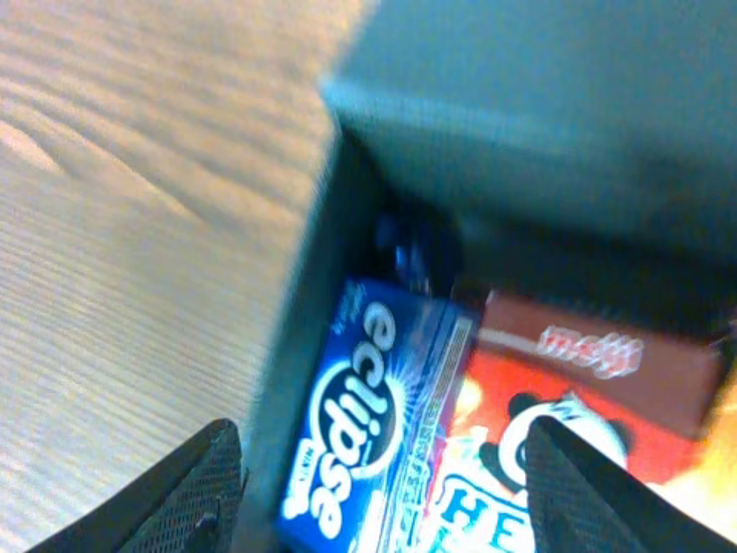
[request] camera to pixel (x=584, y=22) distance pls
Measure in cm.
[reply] 11.3 cm.
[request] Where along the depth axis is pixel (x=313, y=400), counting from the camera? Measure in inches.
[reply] 5.4 in.
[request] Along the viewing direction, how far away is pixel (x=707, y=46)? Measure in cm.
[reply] 10.6 cm.
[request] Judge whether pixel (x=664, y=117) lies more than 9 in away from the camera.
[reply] No.
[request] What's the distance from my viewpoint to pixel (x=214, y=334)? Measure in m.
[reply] 0.204 m.
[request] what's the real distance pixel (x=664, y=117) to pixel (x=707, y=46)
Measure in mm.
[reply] 22 mm.
